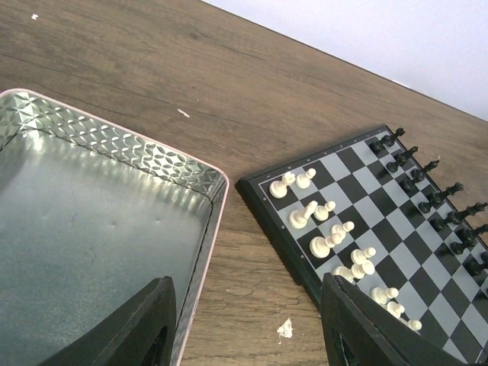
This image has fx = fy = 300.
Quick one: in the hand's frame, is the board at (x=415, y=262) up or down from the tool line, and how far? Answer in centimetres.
The TCP, moving up or down in the end effector's frame to center on the board at (x=415, y=262), needs to go 14.2 centimetres down.

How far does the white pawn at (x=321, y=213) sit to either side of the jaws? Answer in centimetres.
7.3 centimetres right, more or less.

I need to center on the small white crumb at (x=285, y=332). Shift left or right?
Right, as far as I can tell.

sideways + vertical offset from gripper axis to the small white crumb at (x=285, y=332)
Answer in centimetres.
Shift 3.1 centimetres right and 14.3 centimetres down.

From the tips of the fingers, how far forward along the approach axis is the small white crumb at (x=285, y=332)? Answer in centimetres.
10.2 centimetres forward.

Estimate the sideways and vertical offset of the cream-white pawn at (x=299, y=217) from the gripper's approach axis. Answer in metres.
The gripper should go 0.047 metres right and 0.071 metres down.

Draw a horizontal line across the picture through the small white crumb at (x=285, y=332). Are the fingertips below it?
No.

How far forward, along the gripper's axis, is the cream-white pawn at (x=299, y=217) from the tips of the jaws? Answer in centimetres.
That'd be 16.6 centimetres.

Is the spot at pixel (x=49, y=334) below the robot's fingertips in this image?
Yes.

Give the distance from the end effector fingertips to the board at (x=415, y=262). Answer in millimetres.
299 millimetres.

